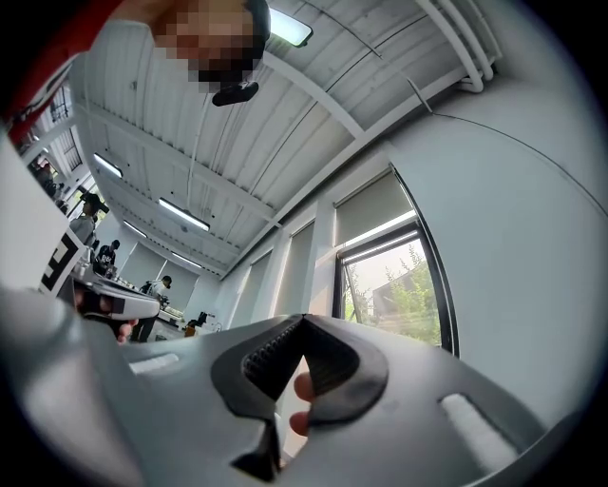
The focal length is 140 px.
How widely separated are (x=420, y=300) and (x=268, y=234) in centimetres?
250.6

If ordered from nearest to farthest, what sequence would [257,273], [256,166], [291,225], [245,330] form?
[245,330], [256,166], [291,225], [257,273]

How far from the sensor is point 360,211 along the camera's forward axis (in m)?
1.250

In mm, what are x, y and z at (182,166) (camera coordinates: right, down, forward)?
(-1735, -1124, 1552)

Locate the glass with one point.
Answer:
[398, 294]

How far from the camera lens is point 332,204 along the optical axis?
1598 mm

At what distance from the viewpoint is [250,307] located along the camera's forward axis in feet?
7.690

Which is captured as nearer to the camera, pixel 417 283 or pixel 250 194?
pixel 417 283

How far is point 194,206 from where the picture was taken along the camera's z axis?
2.458 meters

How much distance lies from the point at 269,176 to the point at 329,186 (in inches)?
32.77

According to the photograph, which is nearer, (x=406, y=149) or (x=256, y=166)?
(x=406, y=149)

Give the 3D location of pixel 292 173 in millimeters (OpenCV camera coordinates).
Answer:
(-148, -908, 1709)

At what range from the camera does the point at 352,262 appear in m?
1.268

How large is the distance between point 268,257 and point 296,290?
4.812ft

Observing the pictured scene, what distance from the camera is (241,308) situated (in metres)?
2.654

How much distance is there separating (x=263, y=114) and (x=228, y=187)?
1.123 metres

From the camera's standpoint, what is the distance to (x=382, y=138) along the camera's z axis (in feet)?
3.711

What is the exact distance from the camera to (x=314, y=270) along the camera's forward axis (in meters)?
1.024
